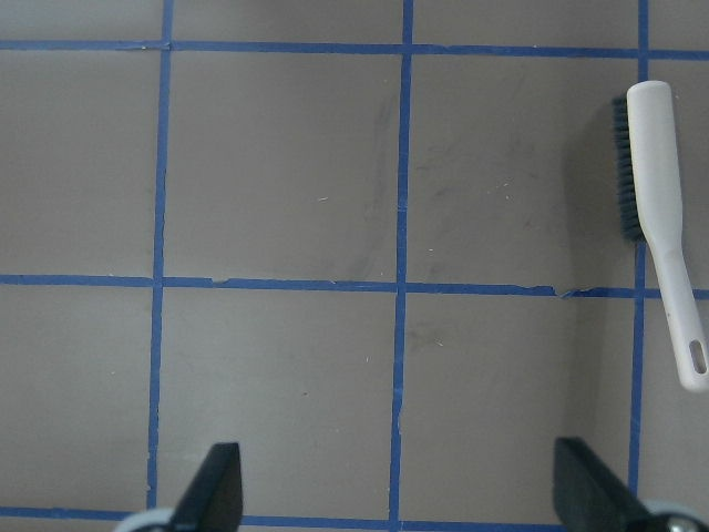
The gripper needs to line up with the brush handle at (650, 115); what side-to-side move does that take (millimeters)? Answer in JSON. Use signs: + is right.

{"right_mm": 247}

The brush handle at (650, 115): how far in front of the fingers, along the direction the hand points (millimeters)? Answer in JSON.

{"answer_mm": 317}

